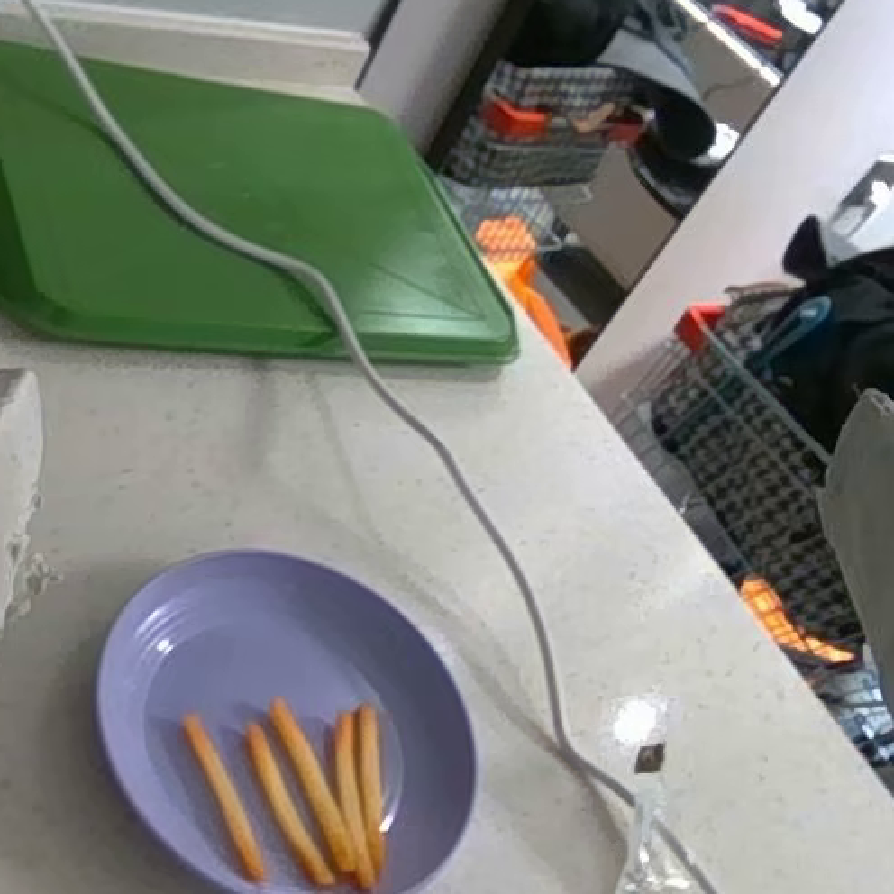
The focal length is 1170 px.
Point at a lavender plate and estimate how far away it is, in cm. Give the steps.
Location: (253, 626)
Opposite edges: (113, 629), (460, 838)
Apparent span = √((460 - 113)² + (838 - 629)²) = 405 px
Real span ≈ 19.4 cm
Depth = focal length · real span / apparent span = 1170 · 19.4 / 405 = 56.0 cm
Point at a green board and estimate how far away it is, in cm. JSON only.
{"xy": [292, 166], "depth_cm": 87.3}
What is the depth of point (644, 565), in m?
0.779
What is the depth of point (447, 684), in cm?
61.2
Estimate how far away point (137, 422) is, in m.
0.679
